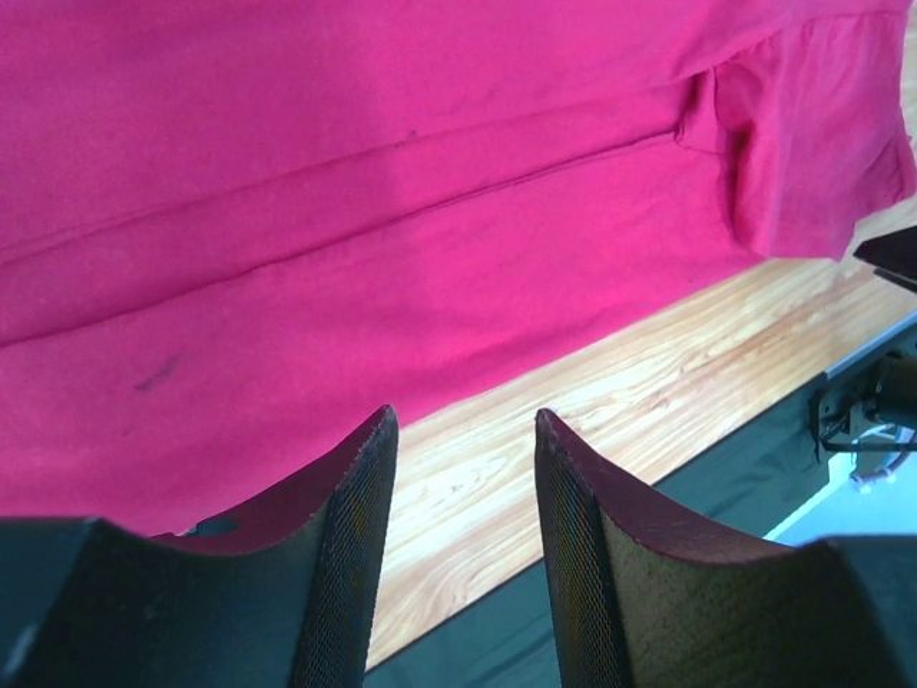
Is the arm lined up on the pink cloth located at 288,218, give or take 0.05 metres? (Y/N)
N

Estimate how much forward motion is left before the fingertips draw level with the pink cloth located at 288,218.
Looks like 11.1 centimetres.

